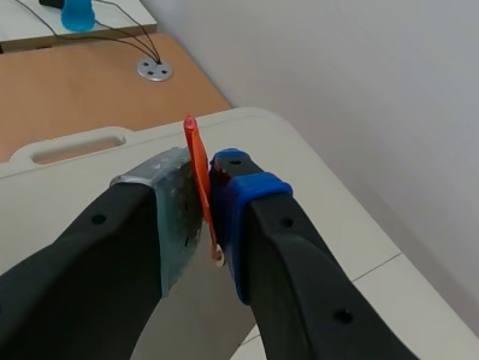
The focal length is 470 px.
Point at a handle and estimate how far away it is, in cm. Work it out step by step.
Position in the image: (37, 153)
Edges: (11, 160), (133, 132)
Size in the image = sqrt((133 - 11)^2 + (160 - 132)^2) = 125 px
True size: about 13.0 cm
Depth = focal length * true size / size in the image = 470 * 13.0 / 125 = 48.9 cm
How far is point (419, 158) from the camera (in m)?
0.644
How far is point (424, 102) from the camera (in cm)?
61.8
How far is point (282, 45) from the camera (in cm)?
80.1
